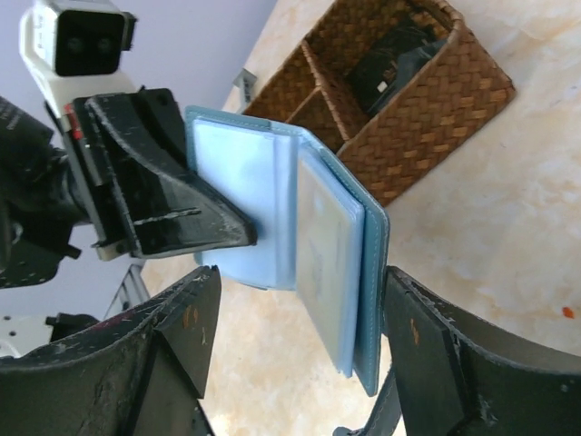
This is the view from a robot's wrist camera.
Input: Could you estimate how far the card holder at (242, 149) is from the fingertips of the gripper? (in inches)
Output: 3
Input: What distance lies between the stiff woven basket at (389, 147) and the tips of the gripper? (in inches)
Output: 7
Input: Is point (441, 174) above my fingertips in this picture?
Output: yes
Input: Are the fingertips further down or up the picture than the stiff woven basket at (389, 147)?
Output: down
